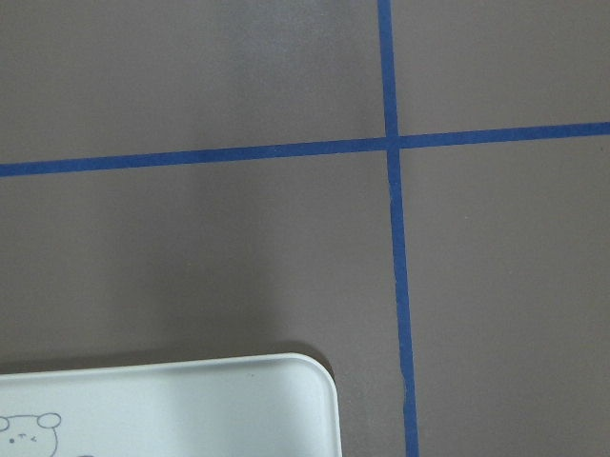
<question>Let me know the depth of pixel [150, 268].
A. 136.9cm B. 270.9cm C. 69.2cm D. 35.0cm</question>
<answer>D</answer>
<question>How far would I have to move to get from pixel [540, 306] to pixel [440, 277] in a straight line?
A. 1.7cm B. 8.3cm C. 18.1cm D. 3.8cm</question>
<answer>B</answer>
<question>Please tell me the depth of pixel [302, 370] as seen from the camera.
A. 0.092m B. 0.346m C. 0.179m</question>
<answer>B</answer>
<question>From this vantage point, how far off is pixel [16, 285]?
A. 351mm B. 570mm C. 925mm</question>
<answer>A</answer>
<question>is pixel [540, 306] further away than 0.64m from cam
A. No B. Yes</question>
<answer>A</answer>
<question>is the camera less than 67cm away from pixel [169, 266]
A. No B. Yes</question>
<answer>B</answer>
